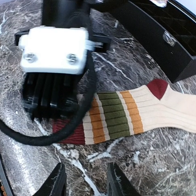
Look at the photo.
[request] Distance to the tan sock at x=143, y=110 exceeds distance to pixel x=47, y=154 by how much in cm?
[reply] Just about 5.5 cm.
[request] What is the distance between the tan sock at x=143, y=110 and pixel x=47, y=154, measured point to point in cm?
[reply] About 15.7 cm apart.
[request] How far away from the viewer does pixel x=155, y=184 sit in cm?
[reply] 16.2 cm from the camera.
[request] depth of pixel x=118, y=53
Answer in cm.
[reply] It's roughly 28.3 cm from the lens.
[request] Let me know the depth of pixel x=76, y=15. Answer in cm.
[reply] I'd estimate 11.6 cm.
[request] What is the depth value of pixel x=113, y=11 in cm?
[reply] It's roughly 36.8 cm from the lens.
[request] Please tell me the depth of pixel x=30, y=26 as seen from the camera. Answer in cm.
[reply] Depth: 29.4 cm.
